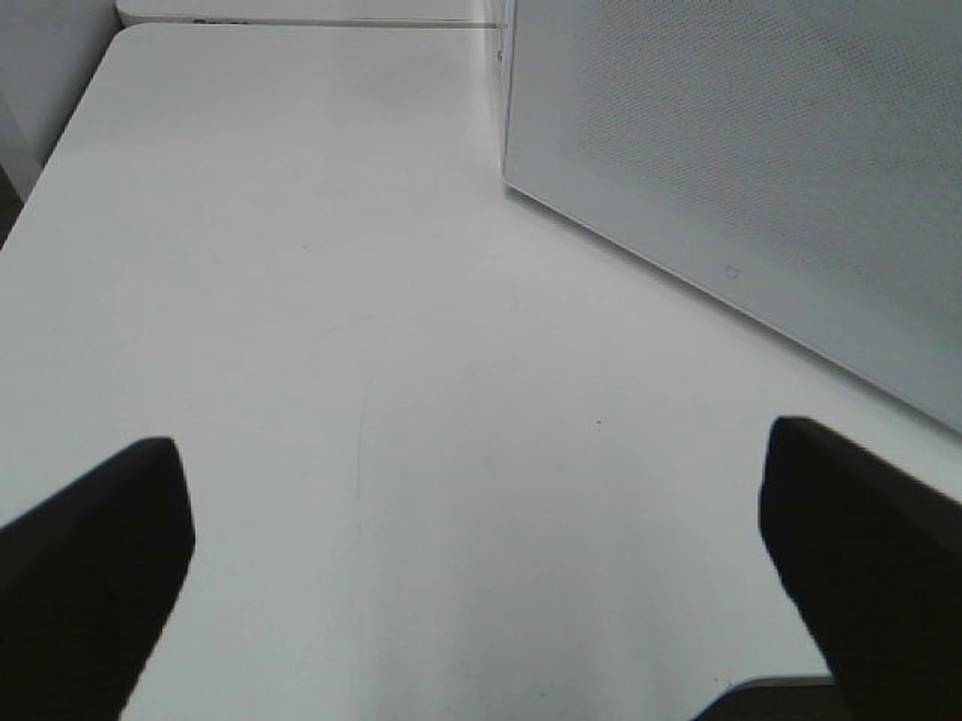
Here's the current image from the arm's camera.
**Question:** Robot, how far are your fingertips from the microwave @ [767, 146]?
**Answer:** Roughly 32.9 centimeters.

